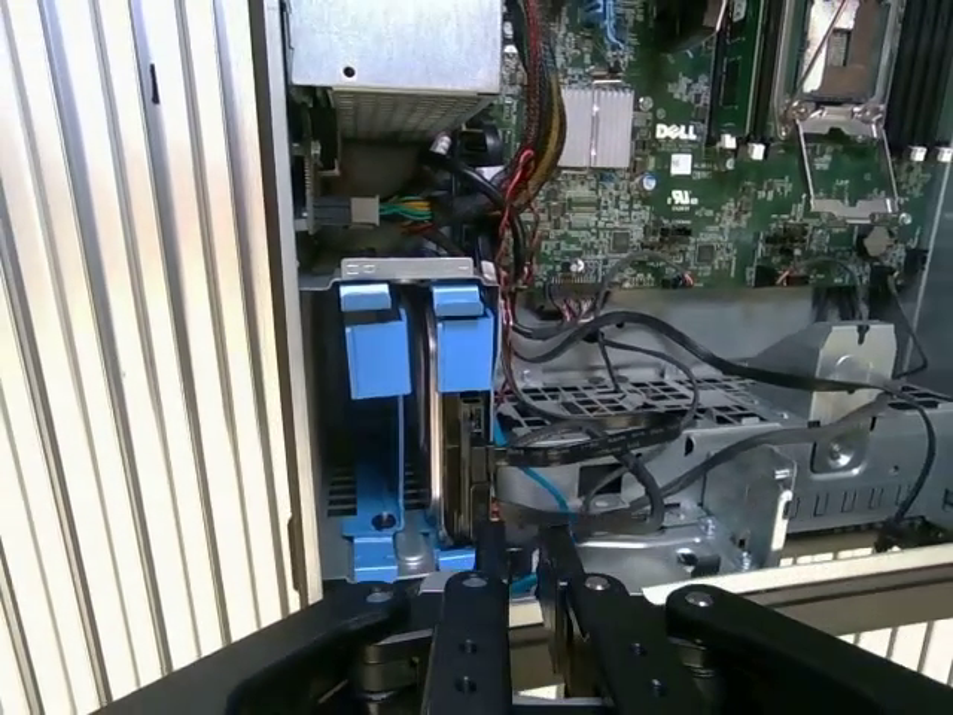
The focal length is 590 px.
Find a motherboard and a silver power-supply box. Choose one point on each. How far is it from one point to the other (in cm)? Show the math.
Motherboard: pixel (706, 167), depth ~ 35.3 cm
Silver power-supply box: pixel (408, 67), depth ~ 17.2 cm
Offset in the image plane ~ 16.2 cm
Depth offset = 35.3 - 17.2 = 18.1 cm
Straight-line distance = sqrt(offset in the image plane**2 + depth offset**2) = sqrt(16.2**2 + 18.1**2) = 24.3 cm
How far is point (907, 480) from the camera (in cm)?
34.3
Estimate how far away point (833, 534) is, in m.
0.344
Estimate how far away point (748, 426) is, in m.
0.312
